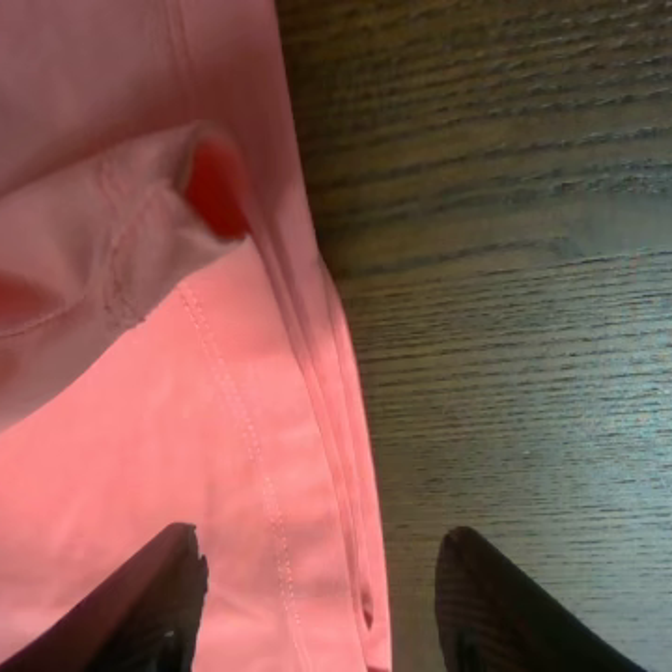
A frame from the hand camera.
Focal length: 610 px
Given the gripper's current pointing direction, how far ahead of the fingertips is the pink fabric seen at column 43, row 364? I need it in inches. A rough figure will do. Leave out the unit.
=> 2
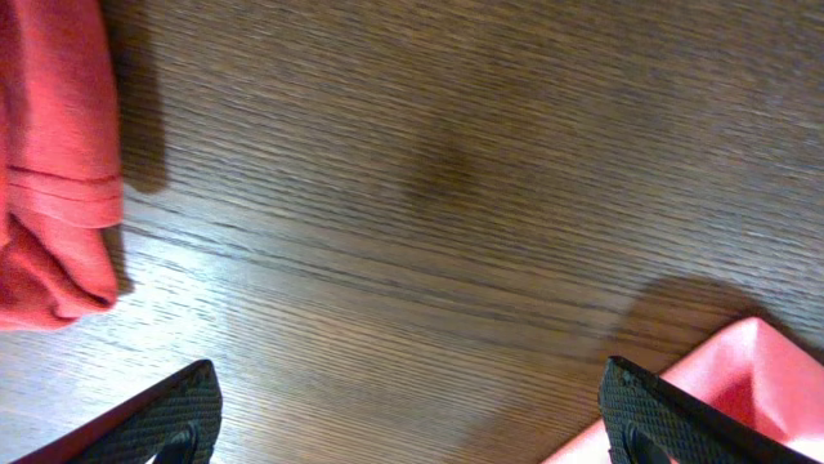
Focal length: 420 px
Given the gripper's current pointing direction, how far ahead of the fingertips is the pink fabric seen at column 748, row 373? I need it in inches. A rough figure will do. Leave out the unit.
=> 1
